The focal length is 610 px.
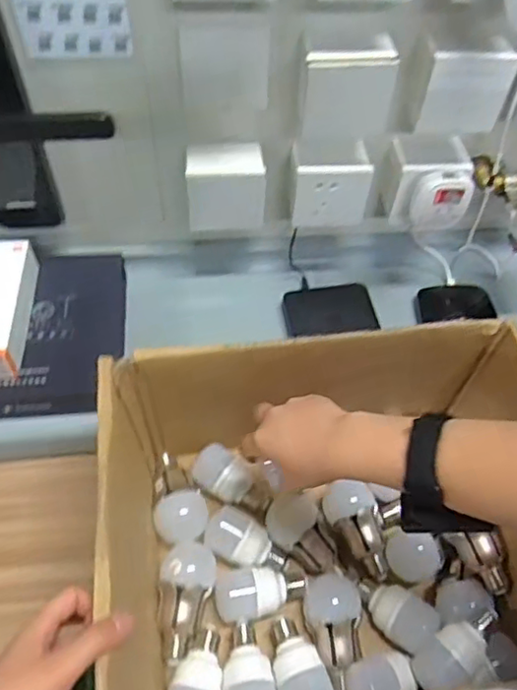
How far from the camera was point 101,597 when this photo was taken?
1.455 ft

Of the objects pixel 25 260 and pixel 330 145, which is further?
pixel 330 145

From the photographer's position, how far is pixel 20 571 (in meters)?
0.725

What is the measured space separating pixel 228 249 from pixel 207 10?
336 mm

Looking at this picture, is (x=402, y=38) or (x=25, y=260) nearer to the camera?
(x=402, y=38)

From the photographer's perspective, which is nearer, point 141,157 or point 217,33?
point 217,33

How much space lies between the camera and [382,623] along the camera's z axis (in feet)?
2.048

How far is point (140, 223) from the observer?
0.808 meters

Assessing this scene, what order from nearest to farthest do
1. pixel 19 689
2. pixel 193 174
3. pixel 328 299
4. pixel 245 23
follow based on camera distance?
pixel 19 689
pixel 245 23
pixel 193 174
pixel 328 299

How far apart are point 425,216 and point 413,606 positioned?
1.415 feet

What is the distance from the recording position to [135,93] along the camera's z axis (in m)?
0.652

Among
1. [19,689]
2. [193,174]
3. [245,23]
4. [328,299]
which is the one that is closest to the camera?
[19,689]

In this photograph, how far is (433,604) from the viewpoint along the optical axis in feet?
2.074

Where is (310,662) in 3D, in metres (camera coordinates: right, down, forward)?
(0.052, 0.308, 0.596)

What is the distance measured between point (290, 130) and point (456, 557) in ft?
1.662

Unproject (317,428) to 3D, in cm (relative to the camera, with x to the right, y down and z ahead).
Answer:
(4.8, 6.6, 48.3)

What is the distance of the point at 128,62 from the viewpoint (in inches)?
24.39

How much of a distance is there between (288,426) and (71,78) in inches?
16.82

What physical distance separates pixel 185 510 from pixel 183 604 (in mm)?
93

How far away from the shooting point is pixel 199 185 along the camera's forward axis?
0.682 meters

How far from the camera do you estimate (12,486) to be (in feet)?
2.459

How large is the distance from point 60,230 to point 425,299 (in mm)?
511

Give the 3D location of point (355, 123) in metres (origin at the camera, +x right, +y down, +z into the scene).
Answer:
(0.127, -0.288, 0.778)
